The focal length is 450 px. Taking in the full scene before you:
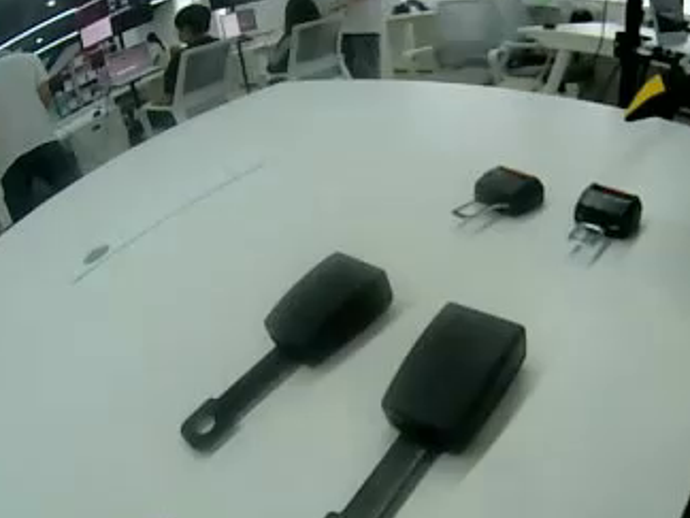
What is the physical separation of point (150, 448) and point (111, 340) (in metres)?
0.13

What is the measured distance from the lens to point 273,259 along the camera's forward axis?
374 mm

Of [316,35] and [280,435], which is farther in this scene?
[316,35]

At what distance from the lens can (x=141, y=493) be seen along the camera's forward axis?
0.21 metres

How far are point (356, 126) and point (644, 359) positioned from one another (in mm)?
512

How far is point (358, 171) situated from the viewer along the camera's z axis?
48.8 centimetres

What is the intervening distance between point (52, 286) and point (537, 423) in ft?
1.66

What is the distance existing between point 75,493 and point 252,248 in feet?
0.82

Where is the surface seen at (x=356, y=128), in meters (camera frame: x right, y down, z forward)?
(0.012, -0.183, 0.621)

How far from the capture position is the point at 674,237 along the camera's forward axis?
294mm

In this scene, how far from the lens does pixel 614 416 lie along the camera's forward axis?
18.8 cm

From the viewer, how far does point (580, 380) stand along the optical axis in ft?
0.69

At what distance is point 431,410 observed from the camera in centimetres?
19.4

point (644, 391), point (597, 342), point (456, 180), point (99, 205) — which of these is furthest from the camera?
point (99, 205)

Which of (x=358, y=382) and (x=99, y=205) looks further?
(x=99, y=205)

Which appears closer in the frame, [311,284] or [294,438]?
[294,438]

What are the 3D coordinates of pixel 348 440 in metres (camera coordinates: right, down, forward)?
(0.000, 0.091, 0.216)

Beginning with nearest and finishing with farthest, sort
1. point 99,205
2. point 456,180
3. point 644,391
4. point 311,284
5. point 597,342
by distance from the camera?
point 644,391 < point 597,342 < point 311,284 < point 456,180 < point 99,205

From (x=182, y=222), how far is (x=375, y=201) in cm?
21.7

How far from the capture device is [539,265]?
0.30 m

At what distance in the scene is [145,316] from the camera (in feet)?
1.12

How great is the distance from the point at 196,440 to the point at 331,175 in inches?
13.15

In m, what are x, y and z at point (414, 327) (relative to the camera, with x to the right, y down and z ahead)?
(0.042, 0.042, 0.274)
